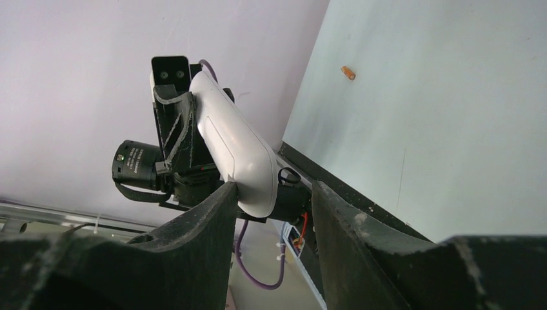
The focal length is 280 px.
Please give distance of the surface at (442, 263) from the surface at (298, 199). Report lengths in m.
0.430 meters.
What is the distance between the camera and the surface at (442, 263), in m?
0.040 meters.
Estimate the camera's range to the surface at (460, 33). Report lengths in m.
0.283 meters.
If you measured from the camera, how much farther would the surface at (308, 294) be than the surface at (228, 194), in m?
0.293 meters.
Given the surface at (209, 130) and the surface at (374, 112), return the one closer to the camera.
The surface at (209, 130).
What's the distance to the surface at (298, 199) from the camera position, in m?
0.466 meters.
Any idea how far the surface at (209, 130) is from the surface at (228, 194), in m?
0.070 meters.
How far apart are the surface at (374, 112) and the surface at (308, 294) in real space, point to point, in m?
0.285 meters.
